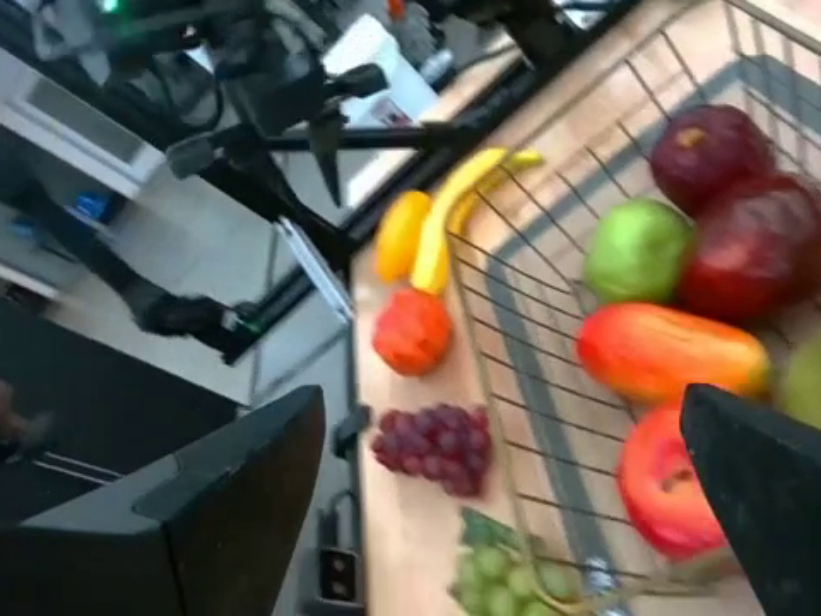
Could you tell me how far to the left or right the dark red fruit at (710, 153) is from the fingers? Report lengths in centimeters. Use a full sentence.
The sideways correction needed to align the end effector with the dark red fruit at (710, 153) is 14 cm right.
Determine if the end effector, advanced 34 cm along its pointing direction, would still be short of the dark red fruit at (710, 153). Reply YES or NO.
NO
